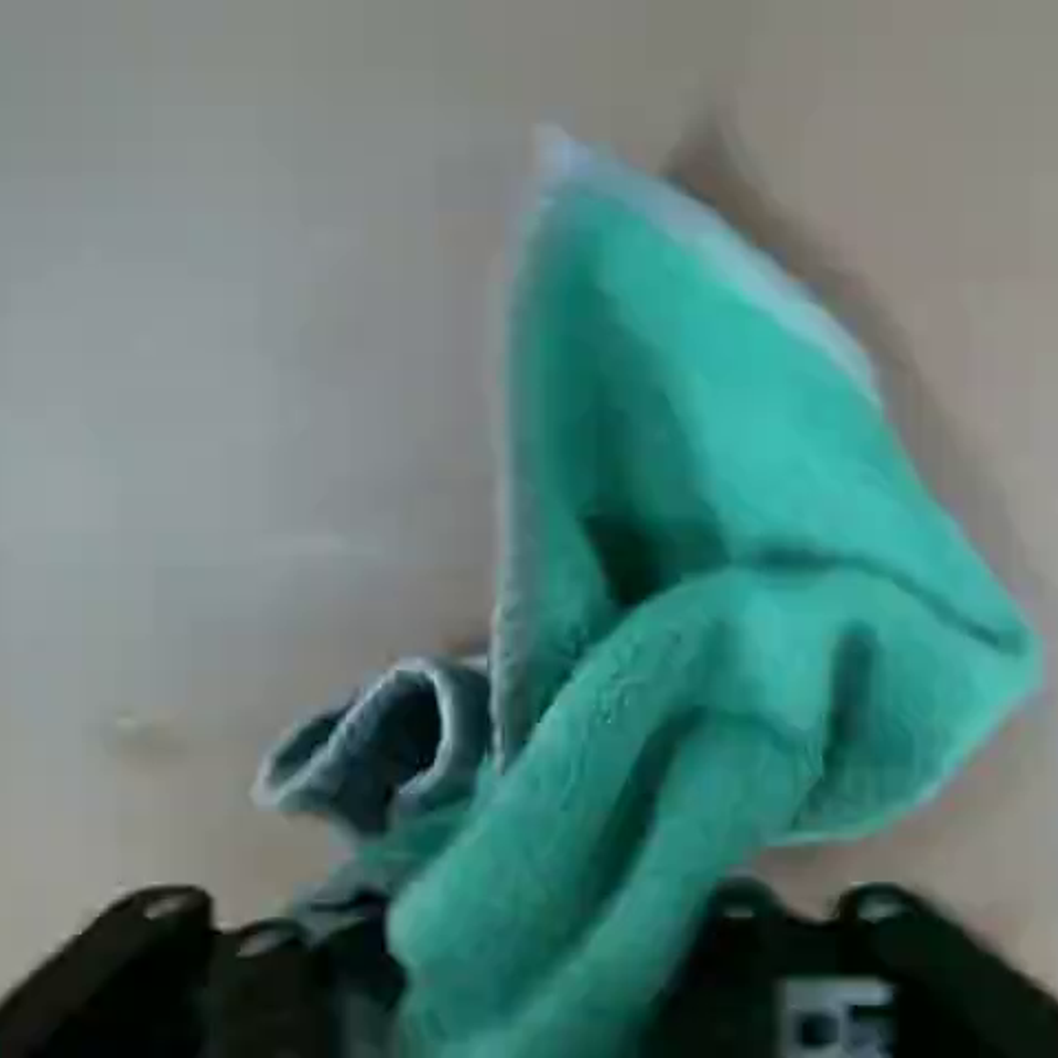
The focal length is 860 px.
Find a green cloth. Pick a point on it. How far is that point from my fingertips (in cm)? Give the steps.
Where the fingertips would meet: at (602, 831), depth ≈ 15.6 cm
Green cloth: at (757, 644), depth ≈ 10.5 cm
Forward = object depth - fingertip depth = 10.5 - 15.6 = -5.1 cm
Right of the fingertips ≈ 2.2 cm
Down from the fingertips ≈ -4.1 cm
Total distance = sqrt(forward^2 + right^2 + down^2) = sqrt((-5.1)^2 + 2.2^2 + (-4.1)^2) = 6.9 cm
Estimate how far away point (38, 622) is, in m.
0.18
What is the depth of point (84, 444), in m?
0.16
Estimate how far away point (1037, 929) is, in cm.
14.0
